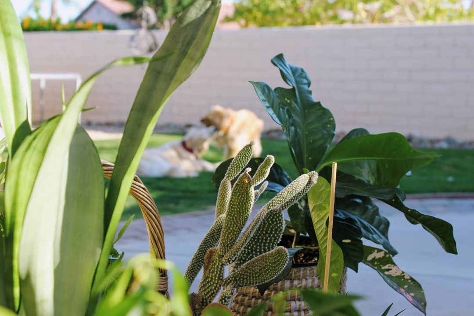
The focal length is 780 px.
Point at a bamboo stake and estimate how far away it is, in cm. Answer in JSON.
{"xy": [330, 228], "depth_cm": 124.5}
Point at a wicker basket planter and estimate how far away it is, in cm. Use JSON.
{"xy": [149, 221], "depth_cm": 137.5}
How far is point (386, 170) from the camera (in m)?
1.514
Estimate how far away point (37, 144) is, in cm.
101.1
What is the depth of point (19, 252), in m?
1.011
